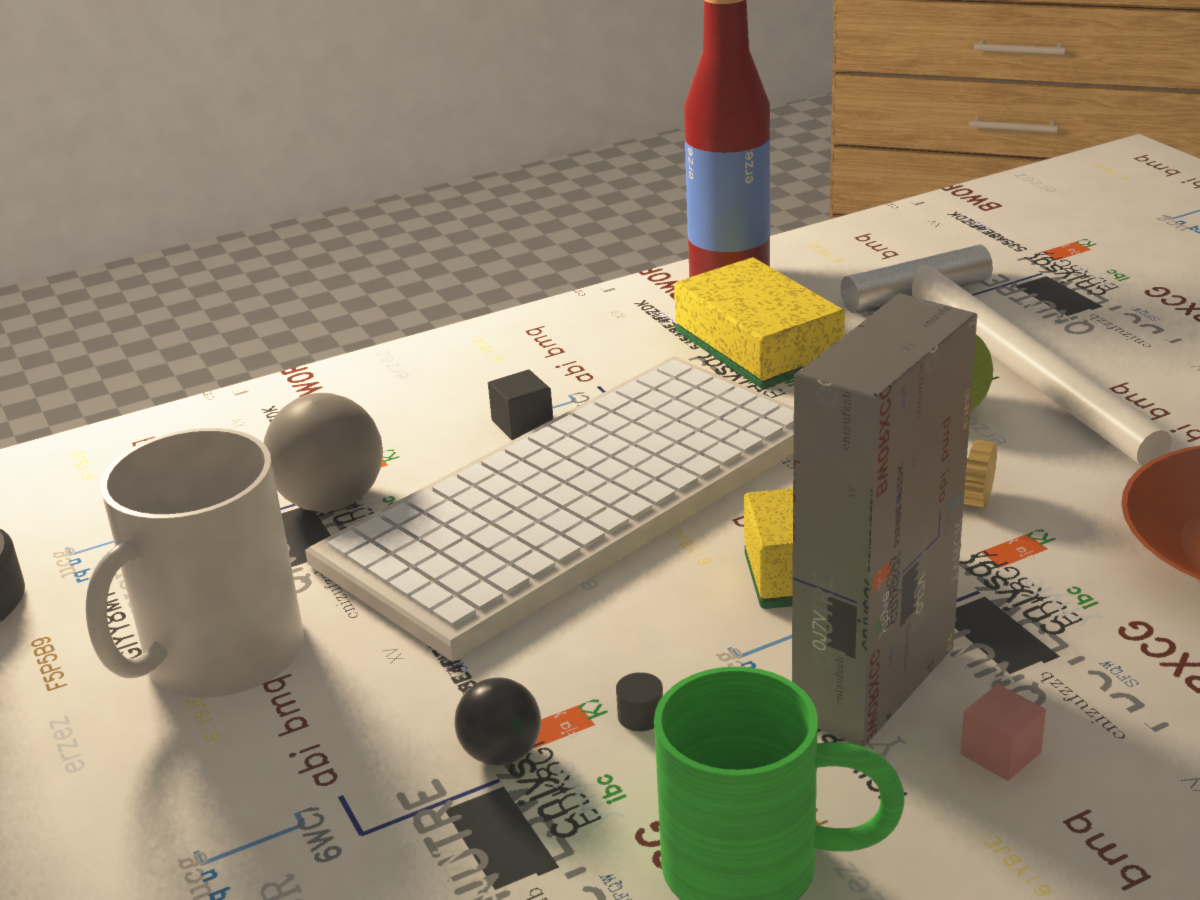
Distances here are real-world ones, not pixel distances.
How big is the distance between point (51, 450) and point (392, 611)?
1.046 feet

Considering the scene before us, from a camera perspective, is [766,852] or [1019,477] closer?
[766,852]

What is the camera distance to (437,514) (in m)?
0.939

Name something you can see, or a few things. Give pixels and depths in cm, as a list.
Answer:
- ball (497, 721): 75.7 cm
- block (520, 403): 102.6 cm

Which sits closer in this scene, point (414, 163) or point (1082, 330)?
point (1082, 330)

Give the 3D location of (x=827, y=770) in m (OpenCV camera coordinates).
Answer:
(0.107, 0.150, 0.766)

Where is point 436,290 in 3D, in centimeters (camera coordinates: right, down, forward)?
(-30.6, -29.9, 305.8)

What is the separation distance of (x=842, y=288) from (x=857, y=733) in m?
0.467

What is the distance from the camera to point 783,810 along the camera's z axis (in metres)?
0.665

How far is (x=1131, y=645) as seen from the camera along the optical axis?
0.831 metres

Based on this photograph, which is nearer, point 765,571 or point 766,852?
point 766,852

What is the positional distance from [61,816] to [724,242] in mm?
613

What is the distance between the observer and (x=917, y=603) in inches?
30.66

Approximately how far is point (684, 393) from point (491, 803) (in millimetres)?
365

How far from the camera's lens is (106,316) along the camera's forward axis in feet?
9.981

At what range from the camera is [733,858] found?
673mm

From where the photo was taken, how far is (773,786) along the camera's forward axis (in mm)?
655

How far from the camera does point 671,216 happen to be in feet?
10.793
